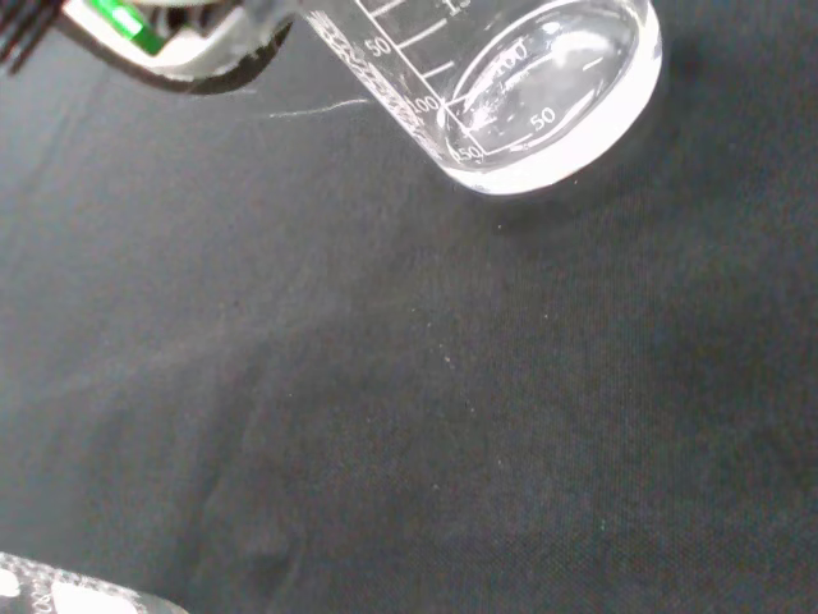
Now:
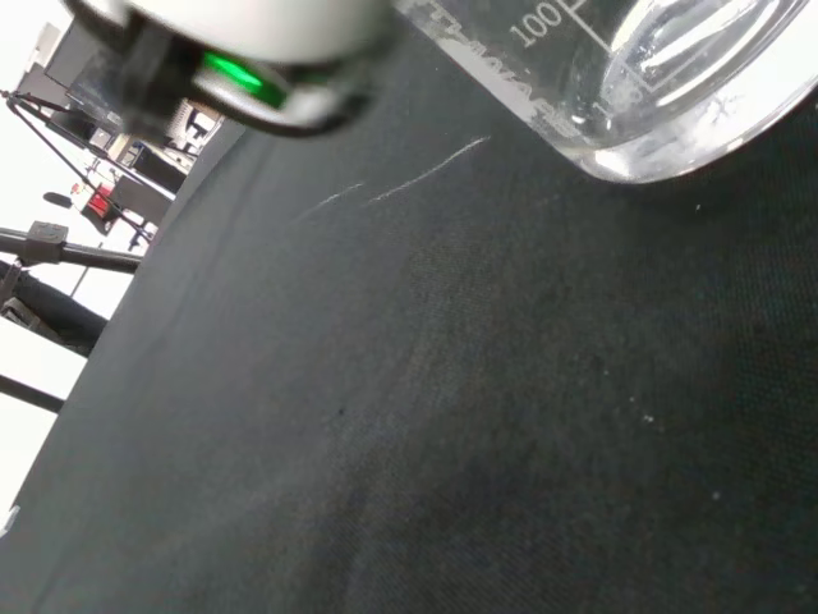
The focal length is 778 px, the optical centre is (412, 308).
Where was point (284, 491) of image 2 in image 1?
[187, 356]
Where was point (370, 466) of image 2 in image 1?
[261, 351]
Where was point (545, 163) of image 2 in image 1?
[411, 147]
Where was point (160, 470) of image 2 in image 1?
[55, 312]
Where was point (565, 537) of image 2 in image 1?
[391, 421]
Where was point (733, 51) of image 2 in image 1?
[532, 143]
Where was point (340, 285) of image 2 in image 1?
[235, 190]
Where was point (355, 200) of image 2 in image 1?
[250, 108]
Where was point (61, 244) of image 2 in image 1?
out of view
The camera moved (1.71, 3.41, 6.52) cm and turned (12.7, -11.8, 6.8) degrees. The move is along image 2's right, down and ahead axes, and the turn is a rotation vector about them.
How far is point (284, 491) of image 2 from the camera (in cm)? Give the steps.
Match in image 1: (187, 356)
Lens distortion: small
Corrected for the turn = (187, 356) rotated by (-12.7, 11.8, -6.8) degrees = (365, 547)
Parallax in x = 365 - 284 = 81 px
Pixels from centre = 365 - 412 = -47 px
Depth = (focal length * move right - pixels from centre * move ahead) / parallax = (778 * 1.71 - (-47) * 6.52) / 81 = (1330.38 - (-306.44)) / 81 = 1636.82 / 81 = 20.2 cm
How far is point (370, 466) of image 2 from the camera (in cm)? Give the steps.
Match in image 1: (261, 351)
Lens distortion: small
Corrected for the turn = (261, 351) rotated by (-12.7, 11.8, -6.8) degrees = (437, 536)
Parallax in y = 536 - 466 = 70 px
Pixels from centre = 536 - 308 = 228 px
Depth = (focal length * move down - pixels from centre * move ahead) / parallax = (778 * 3.41 - 228 * 6.52) / 70 = (2652.98 - 1486.56) / 70 = 1166.42 / 70 = 16.7 cm
